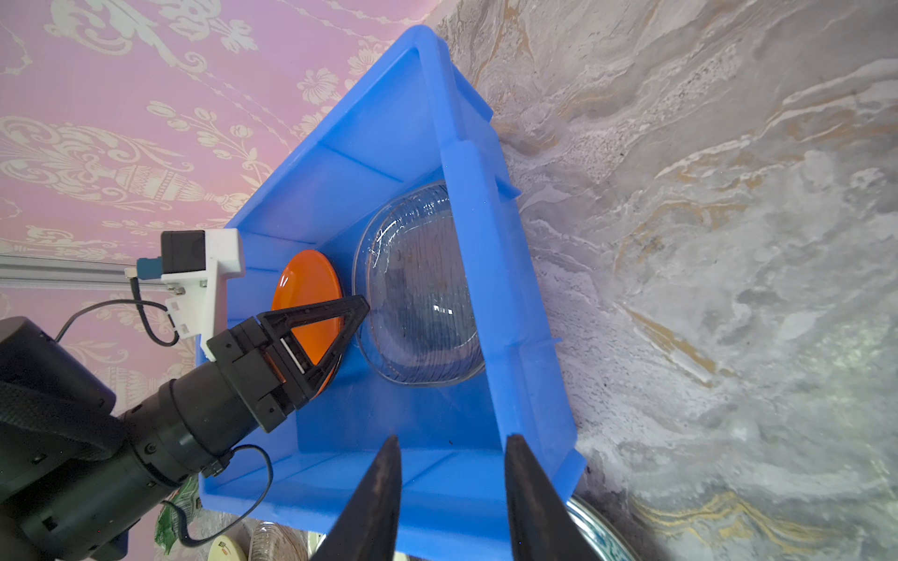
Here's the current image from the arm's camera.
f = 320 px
Q: lateral offset of the blue plastic bin seen at <485, 243> from the end effector's fingertips. (in centimeters)

1.6 right

how far till the fingertips are even with the blue plastic bin seen at <485, 243>
(in centimeters) Just the number.

6.4

What's the vertical misalignment between the gripper heading and the blue plastic bin seen at <485, 243>, seen in the wrist cam? (in centimeters)

3.7 up

